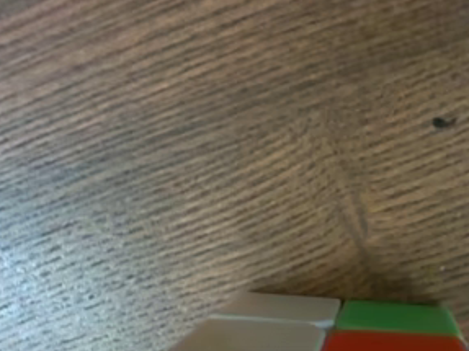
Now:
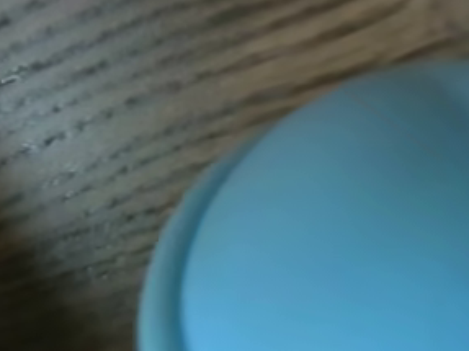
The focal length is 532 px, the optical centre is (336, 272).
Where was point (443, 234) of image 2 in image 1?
out of view
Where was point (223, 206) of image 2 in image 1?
out of view
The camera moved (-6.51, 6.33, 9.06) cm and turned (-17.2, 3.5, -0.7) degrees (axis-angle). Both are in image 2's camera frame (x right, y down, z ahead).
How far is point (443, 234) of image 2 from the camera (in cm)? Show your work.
In image 1: out of view, so can't triangulate
Depth by eye ~ 6.4 cm
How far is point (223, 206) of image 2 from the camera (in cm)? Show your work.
In image 1: out of view, so can't triangulate
Depth by eye ~ 6.7 cm
